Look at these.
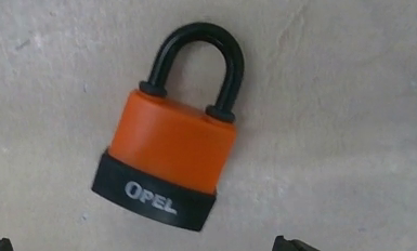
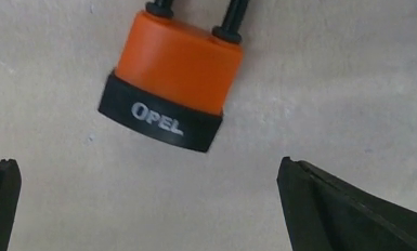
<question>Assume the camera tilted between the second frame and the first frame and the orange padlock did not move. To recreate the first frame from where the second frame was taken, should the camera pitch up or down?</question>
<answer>up</answer>
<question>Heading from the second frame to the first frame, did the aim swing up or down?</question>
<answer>up</answer>
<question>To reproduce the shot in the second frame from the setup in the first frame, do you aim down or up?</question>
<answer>down</answer>
